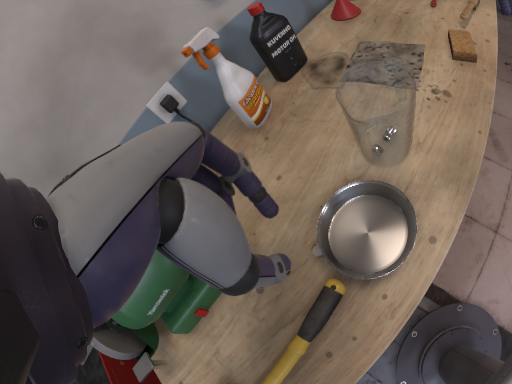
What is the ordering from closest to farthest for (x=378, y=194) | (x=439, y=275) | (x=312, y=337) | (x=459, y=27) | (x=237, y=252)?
(x=237, y=252), (x=312, y=337), (x=378, y=194), (x=459, y=27), (x=439, y=275)

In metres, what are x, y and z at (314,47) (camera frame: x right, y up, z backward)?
(0.179, 0.443, -0.644)

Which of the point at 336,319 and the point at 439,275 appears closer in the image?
the point at 336,319

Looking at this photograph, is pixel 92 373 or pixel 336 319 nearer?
pixel 336 319

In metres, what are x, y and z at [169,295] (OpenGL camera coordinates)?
(-0.139, -0.167, -0.352)

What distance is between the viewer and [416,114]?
388 mm

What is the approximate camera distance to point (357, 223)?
357mm

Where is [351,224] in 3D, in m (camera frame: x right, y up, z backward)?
(0.150, -0.051, -0.361)

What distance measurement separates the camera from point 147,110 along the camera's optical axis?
54.7 centimetres

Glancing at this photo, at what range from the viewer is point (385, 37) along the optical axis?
51.8 centimetres

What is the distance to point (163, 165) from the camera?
0.08 m

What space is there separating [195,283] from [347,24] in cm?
84.7

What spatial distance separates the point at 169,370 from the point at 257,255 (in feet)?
1.58

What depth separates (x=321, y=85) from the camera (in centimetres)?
55.0

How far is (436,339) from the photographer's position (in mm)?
685

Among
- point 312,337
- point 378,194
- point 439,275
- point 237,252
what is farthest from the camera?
point 439,275

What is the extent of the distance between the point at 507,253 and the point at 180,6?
5.386ft

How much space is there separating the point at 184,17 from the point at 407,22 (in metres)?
0.64

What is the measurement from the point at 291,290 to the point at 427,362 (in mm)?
885

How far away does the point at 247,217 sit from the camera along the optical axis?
1.594 ft

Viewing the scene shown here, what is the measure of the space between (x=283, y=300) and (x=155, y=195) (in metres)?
0.35

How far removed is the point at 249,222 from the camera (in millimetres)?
478

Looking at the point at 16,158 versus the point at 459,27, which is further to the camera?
the point at 459,27
